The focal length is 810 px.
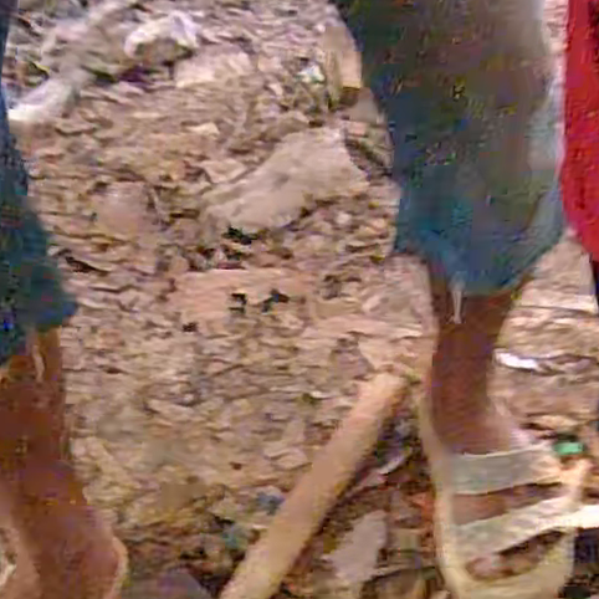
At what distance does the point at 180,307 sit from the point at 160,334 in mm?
50

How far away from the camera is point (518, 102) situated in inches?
35.75

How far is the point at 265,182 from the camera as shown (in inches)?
45.98

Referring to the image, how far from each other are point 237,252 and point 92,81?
0.601 metres

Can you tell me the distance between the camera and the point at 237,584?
0.721 meters

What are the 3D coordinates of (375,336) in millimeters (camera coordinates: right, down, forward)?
(91, 44, 968)

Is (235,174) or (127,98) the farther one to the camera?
(127,98)

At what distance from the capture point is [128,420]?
2.900ft

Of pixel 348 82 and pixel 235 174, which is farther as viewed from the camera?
pixel 348 82

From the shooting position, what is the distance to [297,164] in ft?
4.019

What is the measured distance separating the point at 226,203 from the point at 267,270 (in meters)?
0.146

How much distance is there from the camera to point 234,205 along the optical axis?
114.8 centimetres

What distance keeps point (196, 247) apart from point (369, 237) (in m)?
0.234

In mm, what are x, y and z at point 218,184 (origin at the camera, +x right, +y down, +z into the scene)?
(-120, -170, 1216)

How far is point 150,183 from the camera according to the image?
122.6 cm

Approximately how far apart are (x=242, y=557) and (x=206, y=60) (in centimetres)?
106.5

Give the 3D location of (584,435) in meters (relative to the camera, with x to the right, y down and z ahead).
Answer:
(0.293, 0.140, 0.823)

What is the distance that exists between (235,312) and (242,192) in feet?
0.725

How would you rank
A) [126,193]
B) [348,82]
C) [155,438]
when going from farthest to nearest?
1. [348,82]
2. [126,193]
3. [155,438]

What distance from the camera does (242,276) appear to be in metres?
1.061

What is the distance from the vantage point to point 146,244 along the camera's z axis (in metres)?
1.115

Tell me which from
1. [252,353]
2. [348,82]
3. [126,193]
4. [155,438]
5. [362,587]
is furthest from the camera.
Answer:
[348,82]

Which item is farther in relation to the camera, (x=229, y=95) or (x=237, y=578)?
(x=229, y=95)
